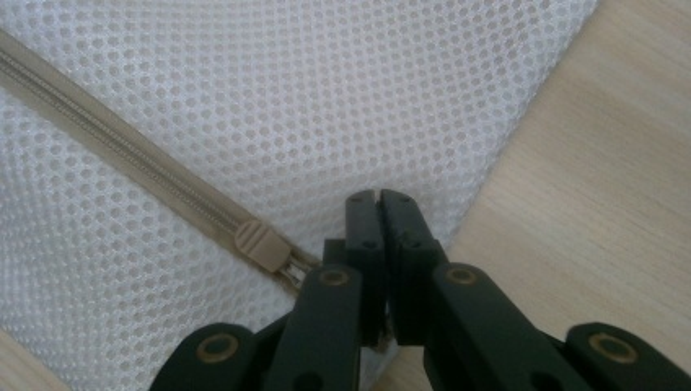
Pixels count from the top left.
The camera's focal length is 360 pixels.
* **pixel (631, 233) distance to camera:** 11.1 cm
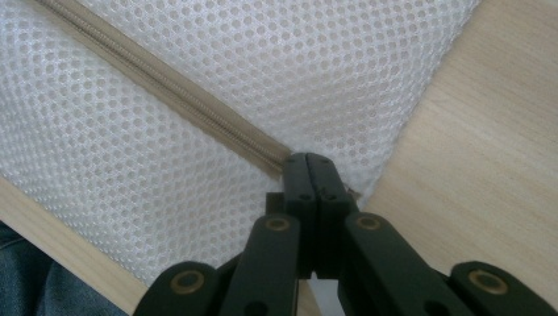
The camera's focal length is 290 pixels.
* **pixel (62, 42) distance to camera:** 12.2 cm
